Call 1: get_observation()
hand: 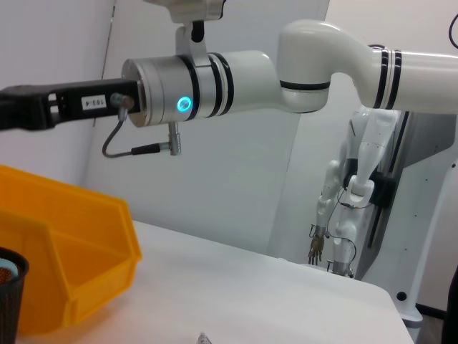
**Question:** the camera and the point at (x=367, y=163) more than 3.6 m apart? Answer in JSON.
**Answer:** {"result": false}

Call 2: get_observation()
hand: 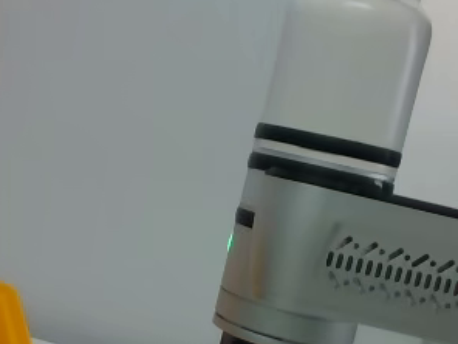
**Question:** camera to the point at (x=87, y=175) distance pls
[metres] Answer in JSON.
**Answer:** {"result_m": 0.865}

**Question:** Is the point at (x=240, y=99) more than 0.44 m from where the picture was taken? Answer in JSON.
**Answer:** {"result": true}

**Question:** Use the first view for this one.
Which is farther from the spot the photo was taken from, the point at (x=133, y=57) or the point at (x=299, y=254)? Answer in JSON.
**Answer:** {"result": "point at (x=299, y=254)"}

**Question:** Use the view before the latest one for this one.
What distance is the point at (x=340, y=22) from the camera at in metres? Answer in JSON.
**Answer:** {"result_m": 2.470}

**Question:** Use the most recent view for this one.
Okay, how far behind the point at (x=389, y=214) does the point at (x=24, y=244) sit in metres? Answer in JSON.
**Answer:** {"result_m": 0.528}

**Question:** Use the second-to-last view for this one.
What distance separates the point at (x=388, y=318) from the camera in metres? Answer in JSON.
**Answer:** {"result_m": 0.656}

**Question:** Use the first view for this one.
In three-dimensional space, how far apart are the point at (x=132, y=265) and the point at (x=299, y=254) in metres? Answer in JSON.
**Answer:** {"result_m": 2.237}

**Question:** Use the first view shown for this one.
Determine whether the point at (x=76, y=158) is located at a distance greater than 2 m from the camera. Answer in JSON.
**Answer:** {"result": false}

